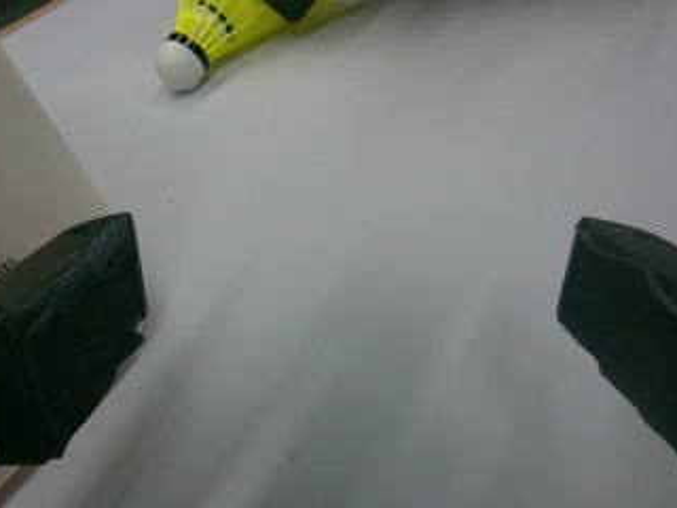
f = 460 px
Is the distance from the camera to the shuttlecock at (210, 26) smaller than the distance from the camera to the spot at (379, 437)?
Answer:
No.
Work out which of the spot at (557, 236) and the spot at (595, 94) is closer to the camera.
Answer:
The spot at (557, 236).
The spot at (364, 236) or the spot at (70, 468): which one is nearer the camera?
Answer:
The spot at (70, 468).
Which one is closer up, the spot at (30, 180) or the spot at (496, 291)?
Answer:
The spot at (30, 180).
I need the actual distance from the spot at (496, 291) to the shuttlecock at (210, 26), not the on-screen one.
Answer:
21.1 centimeters.
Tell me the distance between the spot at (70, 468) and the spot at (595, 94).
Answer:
24.6 centimeters.
